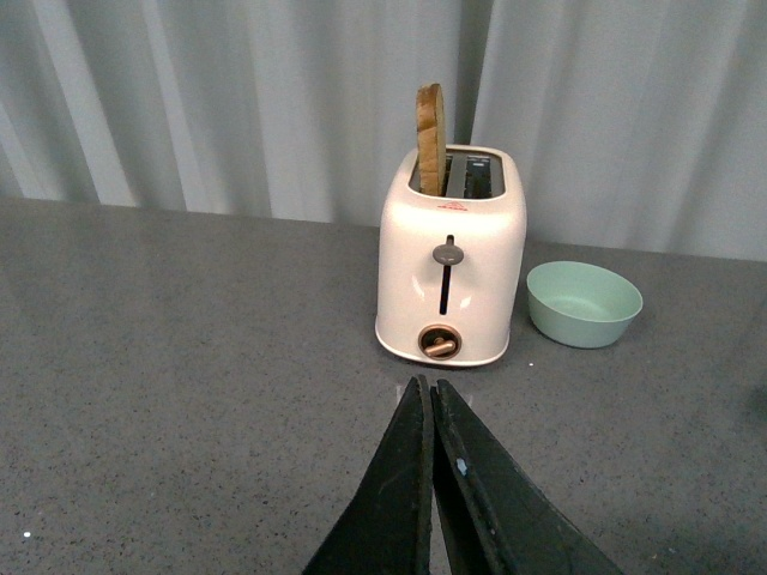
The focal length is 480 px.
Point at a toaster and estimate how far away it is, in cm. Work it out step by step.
Pixel: (451, 246)
Edge pixels: (381, 247), (520, 261)
Apparent size = √((520 − 381)² + (261 − 247)²) = 140 px
Actual size ≈ 11.9 cm
Depth = focal length × actual size ÷ apparent size = 480 × 11.9 ÷ 140 = 40.8 cm
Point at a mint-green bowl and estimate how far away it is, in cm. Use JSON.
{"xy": [584, 306], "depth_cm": 56.0}
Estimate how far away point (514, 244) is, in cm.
39.2
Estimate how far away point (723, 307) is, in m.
0.569
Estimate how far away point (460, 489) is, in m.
0.073
